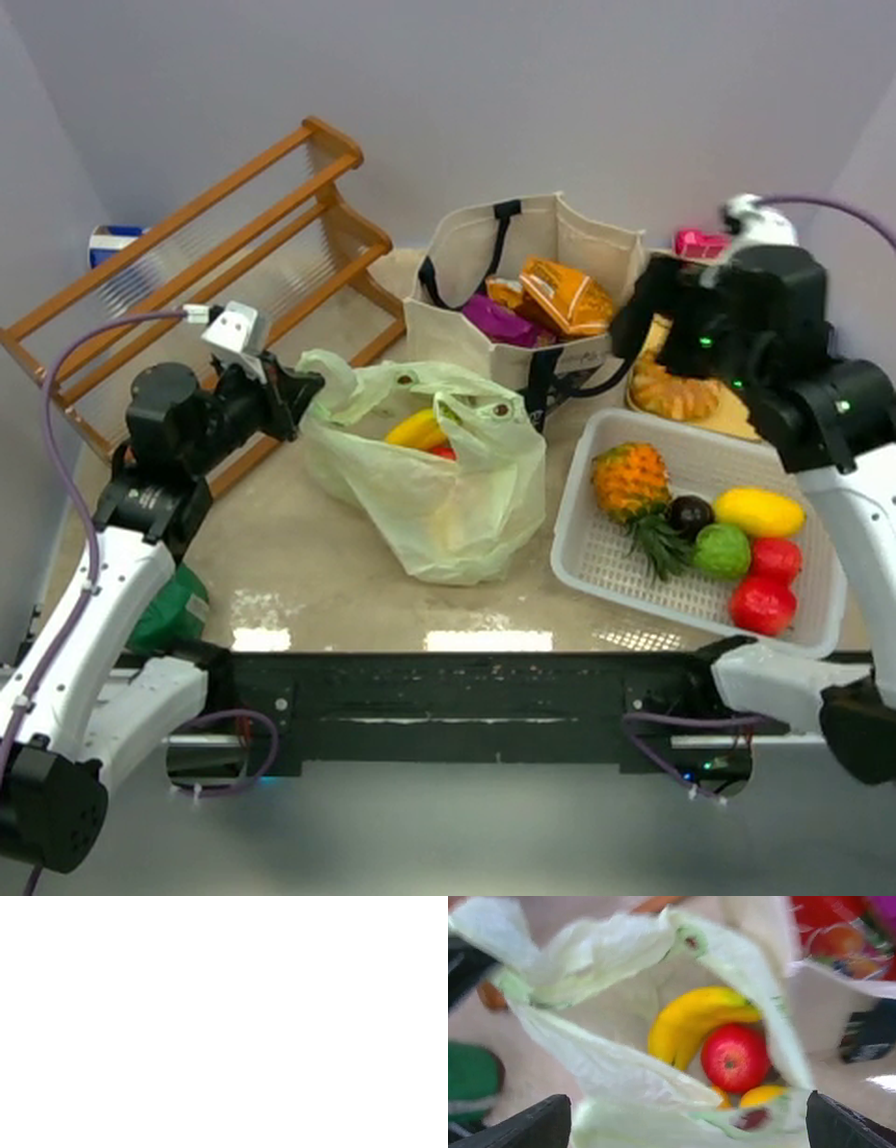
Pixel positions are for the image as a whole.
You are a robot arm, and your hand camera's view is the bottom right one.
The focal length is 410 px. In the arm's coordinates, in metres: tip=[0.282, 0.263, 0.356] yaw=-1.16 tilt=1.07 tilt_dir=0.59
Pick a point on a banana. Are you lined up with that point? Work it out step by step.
Banana: at (688, 1018)
Going straight down, the gripper lands at: (752, 1109)
Offset right in the picture ≈ -0.087 m
Offset up in the picture ≈ 0.100 m
Picture right, in the arm's axes = (cos(yaw), sin(yaw)) = (cos(-1.16), sin(-1.16)) = (0.399, -0.917)
Picture up, in the arm's axes = (-sin(yaw), cos(yaw)) = (0.917, 0.399)
Move = offset right × picture right + offset up × picture up = -0.087 × (0.399, -0.917) + 0.100 × (0.917, 0.399) = (0.057, 0.120) m
Goal = tip + move = (0.282, 0.263) + (0.057, 0.120) = (0.339, 0.383) m
Distance to move = √(0.057² + 0.120²) = 0.133 m
Lined up (within 0.02 m)? 0.133 ≥ 0.02, so no
